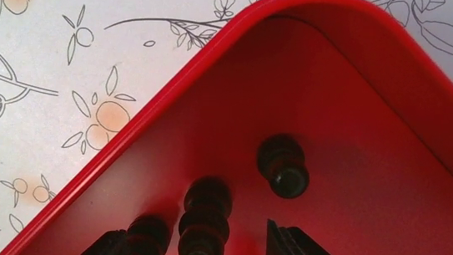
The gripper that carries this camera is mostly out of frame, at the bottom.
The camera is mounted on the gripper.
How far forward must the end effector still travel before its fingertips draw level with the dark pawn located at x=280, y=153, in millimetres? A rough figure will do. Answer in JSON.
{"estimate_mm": 24}
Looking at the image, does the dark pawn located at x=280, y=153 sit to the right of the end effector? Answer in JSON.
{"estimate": true}
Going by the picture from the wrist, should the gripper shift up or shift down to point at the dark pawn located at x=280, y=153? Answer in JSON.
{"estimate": "up"}
